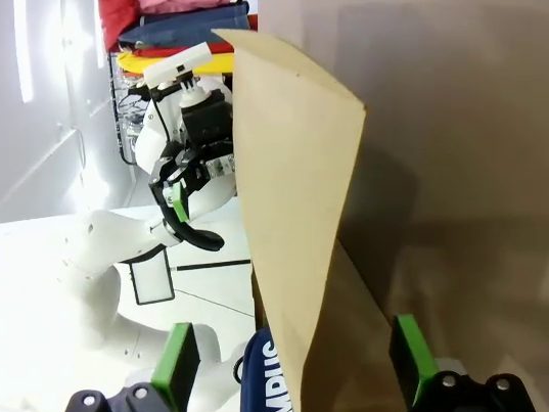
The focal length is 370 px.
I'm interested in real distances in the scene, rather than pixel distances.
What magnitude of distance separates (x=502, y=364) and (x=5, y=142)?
3031mm

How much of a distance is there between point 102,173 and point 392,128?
485.8 cm

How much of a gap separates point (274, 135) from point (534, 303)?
129mm

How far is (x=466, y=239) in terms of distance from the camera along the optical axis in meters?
0.158

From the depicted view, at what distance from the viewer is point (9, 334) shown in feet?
5.168

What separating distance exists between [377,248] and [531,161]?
163 mm

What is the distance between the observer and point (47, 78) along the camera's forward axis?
2.887 meters

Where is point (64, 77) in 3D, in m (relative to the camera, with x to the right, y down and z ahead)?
(-2.182, -1.351, 3.267)

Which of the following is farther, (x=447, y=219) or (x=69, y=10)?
(x=69, y=10)

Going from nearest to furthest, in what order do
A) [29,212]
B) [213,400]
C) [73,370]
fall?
[213,400], [73,370], [29,212]

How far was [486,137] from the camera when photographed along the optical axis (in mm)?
136

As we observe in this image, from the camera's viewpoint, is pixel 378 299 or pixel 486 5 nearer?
pixel 486 5

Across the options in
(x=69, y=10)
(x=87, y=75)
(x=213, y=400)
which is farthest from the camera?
(x=87, y=75)

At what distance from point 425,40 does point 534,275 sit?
0.414 feet

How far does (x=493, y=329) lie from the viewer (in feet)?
0.457

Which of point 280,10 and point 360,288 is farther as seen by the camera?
point 280,10

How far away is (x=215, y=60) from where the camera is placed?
154.4 centimetres

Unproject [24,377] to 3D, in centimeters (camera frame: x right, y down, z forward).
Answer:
(-158.5, 104.9, 176.0)

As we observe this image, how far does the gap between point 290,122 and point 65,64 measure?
4095mm

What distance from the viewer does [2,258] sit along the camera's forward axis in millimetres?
1476

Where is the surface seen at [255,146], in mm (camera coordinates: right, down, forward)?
(-11, -34, 212)

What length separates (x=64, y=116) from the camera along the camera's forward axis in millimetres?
3342

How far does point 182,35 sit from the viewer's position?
58.59 inches
